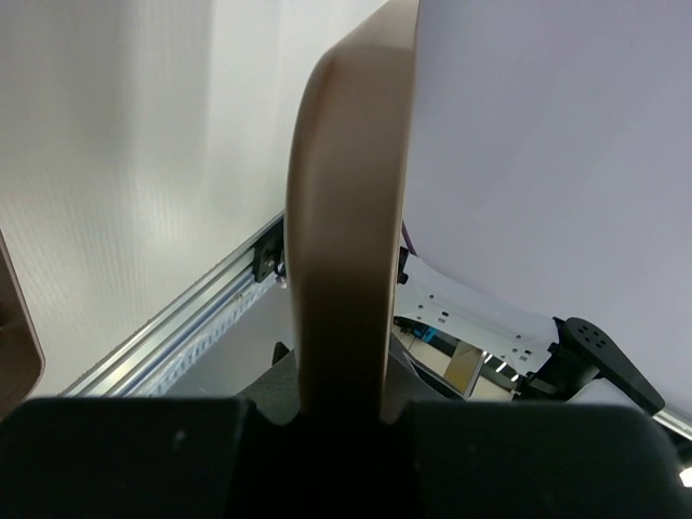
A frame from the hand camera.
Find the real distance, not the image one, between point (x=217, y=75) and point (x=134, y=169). 8 cm
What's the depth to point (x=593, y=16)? 54 cm
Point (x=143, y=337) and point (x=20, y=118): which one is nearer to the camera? point (x=20, y=118)
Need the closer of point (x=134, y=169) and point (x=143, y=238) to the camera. point (x=134, y=169)
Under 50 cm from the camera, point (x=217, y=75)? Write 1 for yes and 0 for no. 1
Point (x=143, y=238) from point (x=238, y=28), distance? 15 cm
